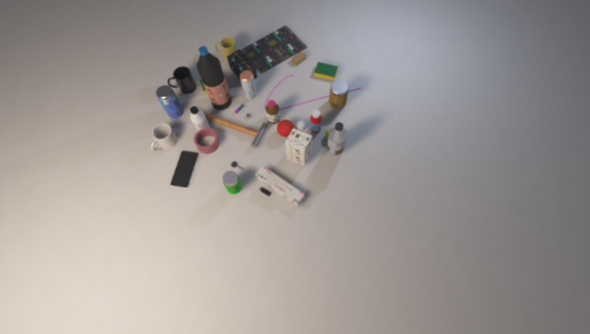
[INFO] 3D dist the mug near x=184, y=84 to the can near x=338, y=94: 2 feet
[INFO] 3D dist the bottle near x=273, y=112 to pixel x=444, y=141: 2 feet
[INFO] 3D dist pixel x=292, y=152 to pixel x=88, y=184: 3 feet
